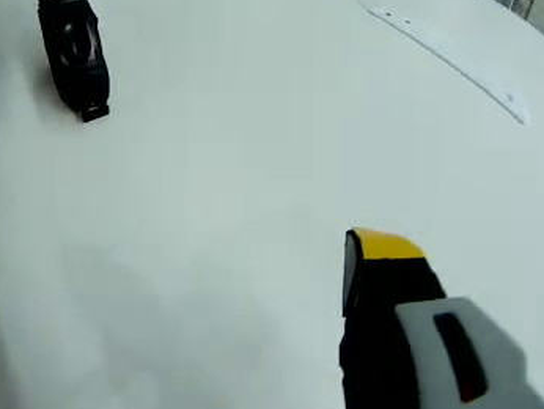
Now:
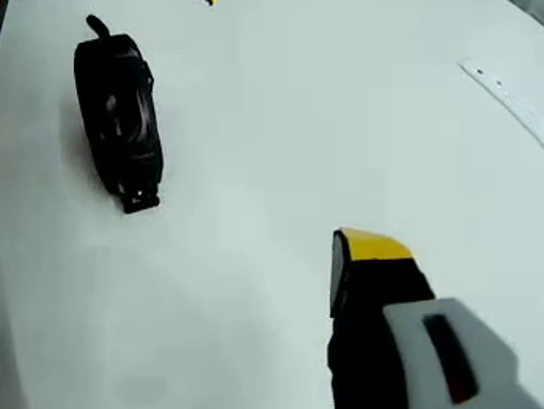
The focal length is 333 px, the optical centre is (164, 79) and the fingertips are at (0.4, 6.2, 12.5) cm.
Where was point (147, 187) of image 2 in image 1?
[98, 100]
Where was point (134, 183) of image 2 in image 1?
[88, 94]
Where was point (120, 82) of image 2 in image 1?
[73, 16]
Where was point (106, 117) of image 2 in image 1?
[65, 41]
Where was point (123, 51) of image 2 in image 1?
out of view
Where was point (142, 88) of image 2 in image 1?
[90, 22]
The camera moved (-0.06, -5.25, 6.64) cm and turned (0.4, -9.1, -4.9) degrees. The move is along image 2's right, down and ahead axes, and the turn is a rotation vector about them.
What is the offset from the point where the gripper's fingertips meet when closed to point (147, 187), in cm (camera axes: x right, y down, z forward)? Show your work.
Same point in image 1: (98, 100)
Lens distortion: small
Without the rotation = (98, 100) rotated by (-0.4, 9.1, 4.9) degrees = (150, 99)
Shift in y = 99 - 187 = -88 px
Pixels from centre = 99 - 79 = 20 px
Depth = (focal length × move down - pixels from centre × move ahead) / shift = (333 × (-5.25) - 20 × 6.64) / (-88) = (-1748.25 - 132.8) / (-88) = -1881.05 / (-88) = 21.4 cm
Right of the camera ≈ -1.1 cm
Down from the camera ≈ 7.3 cm
Offset = (right, down, depth) - fingertips = (-1.1, 7.3, 21.4) - (0.4, 6.2, 12.5) = (-1.5, 1.1, 8.9) cm
Between the fingers? no
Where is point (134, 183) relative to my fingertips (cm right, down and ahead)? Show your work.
Same point in image 1: (88, 94)
Lens distortion: small
Without the rotation = (88, 94) rotated by (-0.4, 9.1, 4.9) degrees = (141, 92)
Shift in y = 92 - 183 = -91 px
Pixels from centre = 92 - 79 = 13 px
Depth = (focal length × move down - pixels from centre × move ahead) / shift = (333 × (-5.25) - 13 × 6.64) / (-91) = (-1748.25 - 86.32) / (-91) = -1834.57 / (-91) = 20.2 cm
Right of the camera ≈ -1.9 cm
Down from the camera ≈ 6.6 cm
Offset = (right, down, depth) - fingertips = (-1.9, 6.6, 20.2) - (0.4, 6.2, 12.5) = (-2.3, 0.4, 7.7) cm
Between the fingers? no
